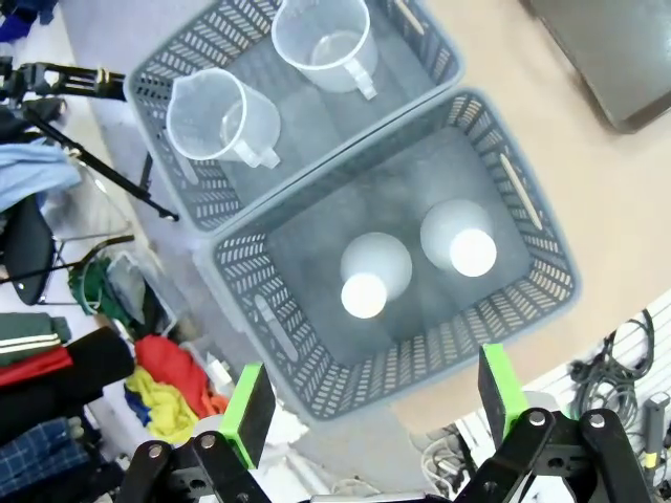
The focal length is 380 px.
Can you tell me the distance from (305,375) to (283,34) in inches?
14.33

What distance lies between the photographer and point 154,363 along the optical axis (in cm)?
138.7

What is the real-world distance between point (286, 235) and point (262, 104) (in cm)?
16.4

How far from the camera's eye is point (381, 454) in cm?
146.7

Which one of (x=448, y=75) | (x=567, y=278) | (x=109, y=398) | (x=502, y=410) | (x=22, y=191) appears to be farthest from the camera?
(x=109, y=398)

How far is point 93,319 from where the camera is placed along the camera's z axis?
153.9 cm

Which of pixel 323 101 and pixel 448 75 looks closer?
pixel 448 75

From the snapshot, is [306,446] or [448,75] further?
[306,446]

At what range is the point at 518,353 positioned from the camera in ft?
1.460

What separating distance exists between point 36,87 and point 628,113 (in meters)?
1.129

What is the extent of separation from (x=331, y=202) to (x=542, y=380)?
18.72 inches

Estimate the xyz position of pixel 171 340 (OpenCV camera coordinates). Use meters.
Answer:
(-0.711, 0.353, 1.492)

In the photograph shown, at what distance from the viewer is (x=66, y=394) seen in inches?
36.38

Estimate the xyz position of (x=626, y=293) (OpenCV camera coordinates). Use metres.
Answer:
(0.383, 0.049, 0.403)

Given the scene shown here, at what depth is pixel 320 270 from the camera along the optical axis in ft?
1.550

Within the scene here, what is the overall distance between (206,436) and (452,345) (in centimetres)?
32.1

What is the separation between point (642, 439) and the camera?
20.73 inches

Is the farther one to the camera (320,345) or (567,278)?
(320,345)

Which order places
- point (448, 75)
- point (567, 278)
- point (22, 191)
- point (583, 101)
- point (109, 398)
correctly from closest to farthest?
point (567, 278)
point (448, 75)
point (583, 101)
point (22, 191)
point (109, 398)

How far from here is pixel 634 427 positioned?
0.536 meters

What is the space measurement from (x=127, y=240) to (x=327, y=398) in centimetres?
148.6

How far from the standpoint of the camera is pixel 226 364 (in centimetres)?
153.2

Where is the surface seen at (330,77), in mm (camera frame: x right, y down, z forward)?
(-7, -179, 350)
